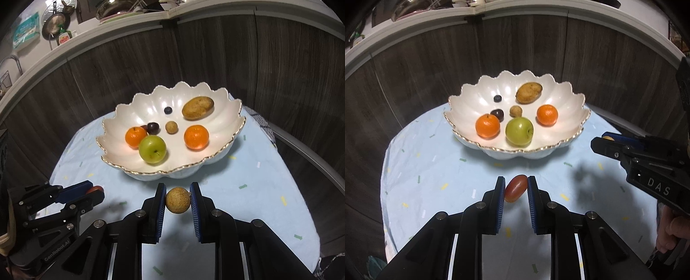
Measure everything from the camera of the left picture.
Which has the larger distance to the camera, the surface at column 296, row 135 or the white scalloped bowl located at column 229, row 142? The surface at column 296, row 135 is farther.
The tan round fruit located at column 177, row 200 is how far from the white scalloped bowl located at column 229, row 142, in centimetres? It comes to 10.0 centimetres.
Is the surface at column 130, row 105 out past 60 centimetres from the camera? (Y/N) N
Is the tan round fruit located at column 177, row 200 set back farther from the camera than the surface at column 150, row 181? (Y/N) N
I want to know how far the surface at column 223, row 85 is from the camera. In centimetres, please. Around 44.0 centimetres.
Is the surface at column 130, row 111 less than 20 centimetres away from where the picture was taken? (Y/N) N
